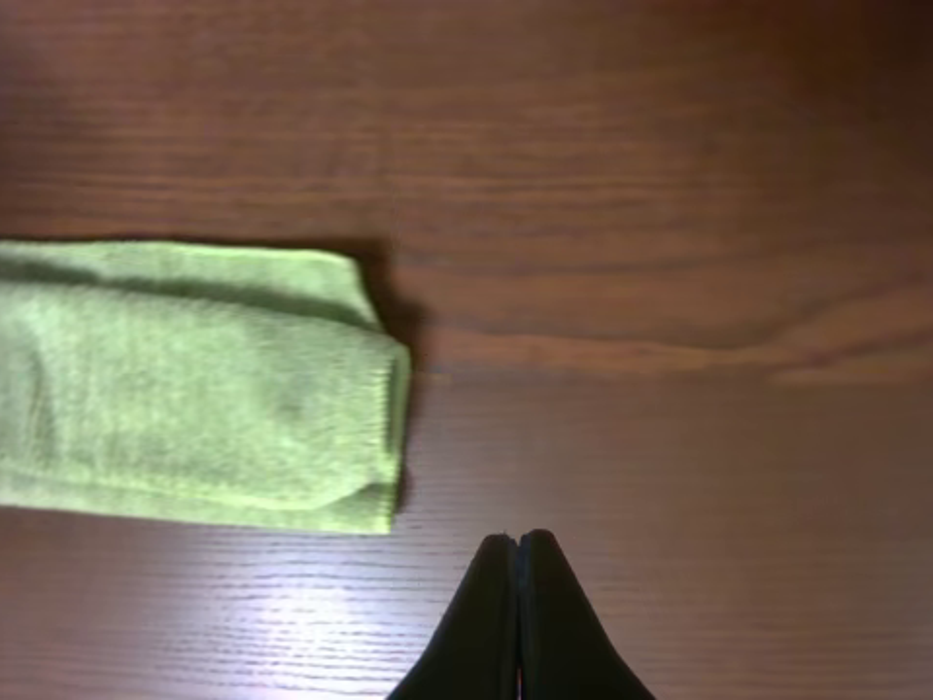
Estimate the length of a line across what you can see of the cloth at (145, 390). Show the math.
Physical size ≈ 12.2 cm
Endpoints: (138, 516), (154, 244)
Size in the image = √((154 − 138)² + (516 − 244)²) = 272 px
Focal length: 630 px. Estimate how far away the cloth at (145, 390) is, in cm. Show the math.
Distance from the camera = focal length × physical size ÷ size in the image = 630 × 12.2 ÷ 272 = 28.3 cm
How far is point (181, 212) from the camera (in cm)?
27.8
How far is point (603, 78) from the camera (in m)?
0.27
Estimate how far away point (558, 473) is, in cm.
27.6
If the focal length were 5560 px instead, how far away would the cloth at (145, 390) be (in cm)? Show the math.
Distance from the camera = focal length × physical size ÷ size in the image = 5560 × 12.2 ÷ 272 = 249.4 cm
